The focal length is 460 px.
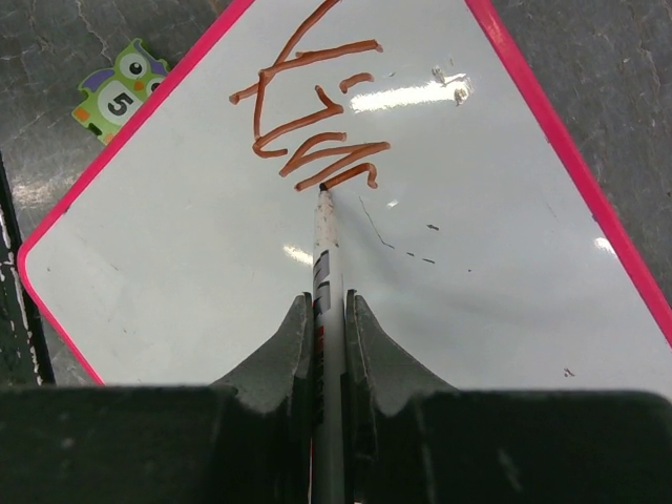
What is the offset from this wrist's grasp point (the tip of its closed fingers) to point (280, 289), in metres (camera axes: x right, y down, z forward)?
(-0.024, 0.000, 0.057)

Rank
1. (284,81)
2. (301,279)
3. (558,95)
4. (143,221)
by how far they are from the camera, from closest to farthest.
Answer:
(284,81), (301,279), (143,221), (558,95)

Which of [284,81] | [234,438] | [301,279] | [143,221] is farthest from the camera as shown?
[143,221]

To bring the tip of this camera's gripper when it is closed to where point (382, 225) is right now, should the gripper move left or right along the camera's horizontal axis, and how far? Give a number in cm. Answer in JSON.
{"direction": "right", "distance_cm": 1.9}

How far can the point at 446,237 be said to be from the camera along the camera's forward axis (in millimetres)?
168

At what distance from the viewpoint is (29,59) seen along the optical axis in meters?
0.310

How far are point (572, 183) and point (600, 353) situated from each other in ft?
0.205

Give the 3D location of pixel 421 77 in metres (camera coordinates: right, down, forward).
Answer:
(0.029, -0.059, 0.153)

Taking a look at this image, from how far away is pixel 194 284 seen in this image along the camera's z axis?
0.742 feet

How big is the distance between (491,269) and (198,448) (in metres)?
0.150

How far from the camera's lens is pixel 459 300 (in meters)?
0.174

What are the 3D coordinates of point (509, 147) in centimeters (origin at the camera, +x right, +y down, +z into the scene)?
(5.8, -3.5, 15.0)

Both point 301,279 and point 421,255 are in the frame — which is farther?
point 301,279

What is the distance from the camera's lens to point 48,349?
0.312 m

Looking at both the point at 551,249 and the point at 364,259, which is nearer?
the point at 551,249

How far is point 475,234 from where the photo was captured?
0.163 metres

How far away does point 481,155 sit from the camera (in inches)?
6.06

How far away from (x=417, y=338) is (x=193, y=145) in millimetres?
126

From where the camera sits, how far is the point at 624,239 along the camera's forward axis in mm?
146

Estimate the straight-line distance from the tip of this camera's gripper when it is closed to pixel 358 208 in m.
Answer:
0.045

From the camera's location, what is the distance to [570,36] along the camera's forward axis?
0.380 m

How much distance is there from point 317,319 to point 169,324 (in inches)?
6.07

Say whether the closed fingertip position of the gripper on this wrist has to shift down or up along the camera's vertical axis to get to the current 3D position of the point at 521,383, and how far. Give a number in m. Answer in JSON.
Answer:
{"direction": "down", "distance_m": 0.034}

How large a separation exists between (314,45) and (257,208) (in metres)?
0.069

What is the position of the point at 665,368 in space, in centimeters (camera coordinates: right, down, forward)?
(11.3, 4.0, 15.3)

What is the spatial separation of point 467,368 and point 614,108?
32.6cm

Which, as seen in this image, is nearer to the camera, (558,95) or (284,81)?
(284,81)
